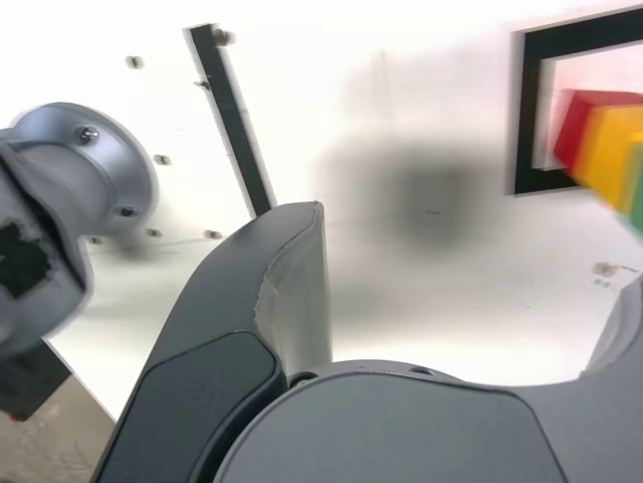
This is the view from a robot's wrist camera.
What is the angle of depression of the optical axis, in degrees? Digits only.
55

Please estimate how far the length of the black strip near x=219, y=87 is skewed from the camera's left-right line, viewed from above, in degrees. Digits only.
76

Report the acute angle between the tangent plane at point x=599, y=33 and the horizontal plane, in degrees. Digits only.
0

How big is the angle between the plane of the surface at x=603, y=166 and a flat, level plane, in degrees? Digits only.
87

